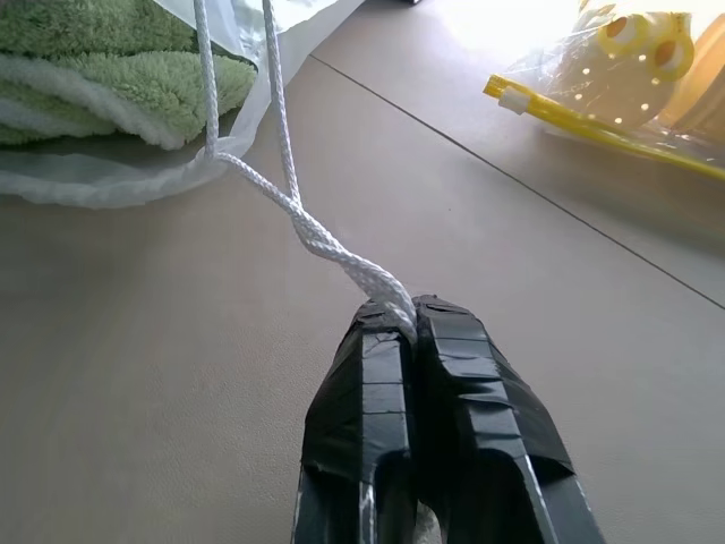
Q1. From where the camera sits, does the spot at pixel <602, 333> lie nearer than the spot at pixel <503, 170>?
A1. yes

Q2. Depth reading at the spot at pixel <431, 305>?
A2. ~8.2 centimeters

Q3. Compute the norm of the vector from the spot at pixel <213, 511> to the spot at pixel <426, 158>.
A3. ~16.4 centimeters

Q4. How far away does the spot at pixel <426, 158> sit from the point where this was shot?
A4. ~20.6 centimeters

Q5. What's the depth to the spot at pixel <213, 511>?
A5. ~9.9 centimeters

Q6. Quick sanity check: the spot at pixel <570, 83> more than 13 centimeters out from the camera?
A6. yes

